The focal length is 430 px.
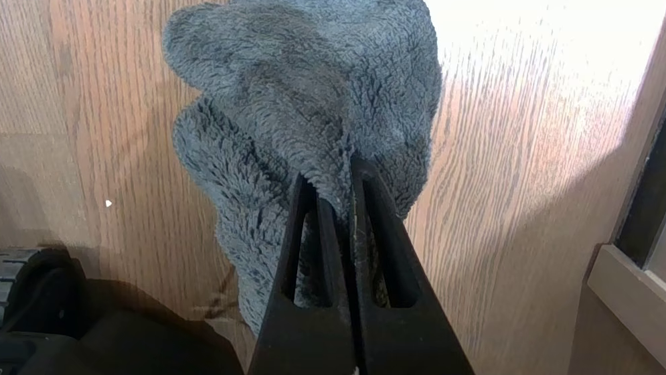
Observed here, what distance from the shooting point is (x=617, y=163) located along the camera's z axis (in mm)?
501

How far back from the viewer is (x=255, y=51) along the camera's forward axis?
0.460 ft

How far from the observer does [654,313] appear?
0.464m

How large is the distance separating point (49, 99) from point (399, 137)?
452 mm

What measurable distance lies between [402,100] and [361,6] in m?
0.047

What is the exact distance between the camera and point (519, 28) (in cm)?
44.6

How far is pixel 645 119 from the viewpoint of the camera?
48.2cm

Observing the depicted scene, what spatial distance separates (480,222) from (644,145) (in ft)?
0.617

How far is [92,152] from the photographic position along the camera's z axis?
0.474 meters

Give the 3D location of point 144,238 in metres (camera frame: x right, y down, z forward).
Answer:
(-0.234, 0.063, 0.520)

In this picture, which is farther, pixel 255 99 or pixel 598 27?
pixel 598 27

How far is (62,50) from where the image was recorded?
42.9cm

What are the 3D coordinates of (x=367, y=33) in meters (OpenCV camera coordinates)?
(0.012, -0.054, 0.153)

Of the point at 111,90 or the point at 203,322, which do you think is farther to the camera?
the point at 203,322

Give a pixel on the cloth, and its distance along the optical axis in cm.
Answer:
(308, 80), 13.6 cm

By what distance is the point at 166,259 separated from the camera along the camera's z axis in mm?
533

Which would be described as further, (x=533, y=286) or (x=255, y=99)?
(x=533, y=286)

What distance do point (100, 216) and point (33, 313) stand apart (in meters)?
0.126
